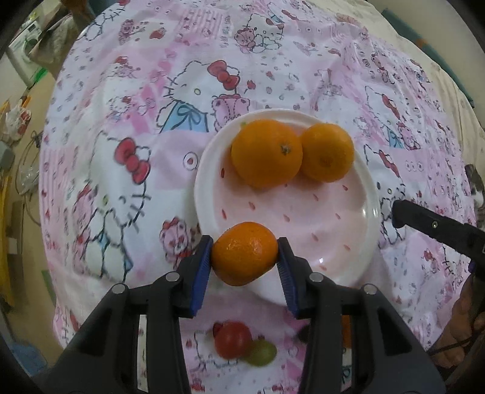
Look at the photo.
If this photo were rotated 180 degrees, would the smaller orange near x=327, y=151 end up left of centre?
yes
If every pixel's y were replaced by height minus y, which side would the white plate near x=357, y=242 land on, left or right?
right
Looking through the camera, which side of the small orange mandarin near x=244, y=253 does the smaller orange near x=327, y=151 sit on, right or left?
right
